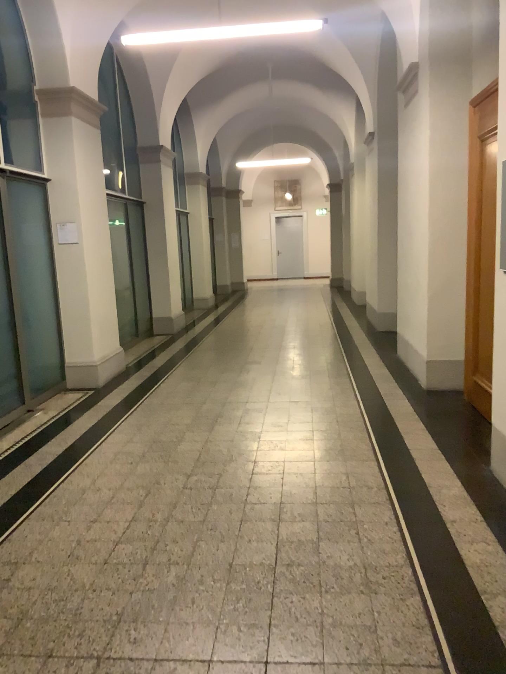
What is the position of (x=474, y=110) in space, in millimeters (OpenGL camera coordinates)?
(1726, 1701, -4371)

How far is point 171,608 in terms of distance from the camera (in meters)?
2.29

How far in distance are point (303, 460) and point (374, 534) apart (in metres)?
1.00

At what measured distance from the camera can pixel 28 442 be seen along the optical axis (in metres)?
4.27

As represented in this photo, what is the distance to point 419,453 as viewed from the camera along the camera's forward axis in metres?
3.73

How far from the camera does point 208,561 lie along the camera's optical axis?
2.61 m

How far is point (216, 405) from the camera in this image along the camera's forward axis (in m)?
4.97

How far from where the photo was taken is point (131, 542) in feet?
9.19

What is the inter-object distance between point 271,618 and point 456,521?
1.15 metres

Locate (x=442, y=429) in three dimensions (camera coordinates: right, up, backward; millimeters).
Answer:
(1404, -733, -4145)

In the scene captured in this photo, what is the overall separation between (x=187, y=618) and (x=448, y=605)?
1.02 metres

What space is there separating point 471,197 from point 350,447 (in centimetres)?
221

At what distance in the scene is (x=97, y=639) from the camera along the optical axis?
213 cm

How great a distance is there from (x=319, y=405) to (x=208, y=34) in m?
3.12

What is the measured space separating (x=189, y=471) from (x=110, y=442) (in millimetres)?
873

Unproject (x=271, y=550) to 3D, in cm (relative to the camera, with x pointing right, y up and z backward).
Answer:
(9, -105, -267)

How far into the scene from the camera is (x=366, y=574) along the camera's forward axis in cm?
244

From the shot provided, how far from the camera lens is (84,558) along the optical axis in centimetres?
268
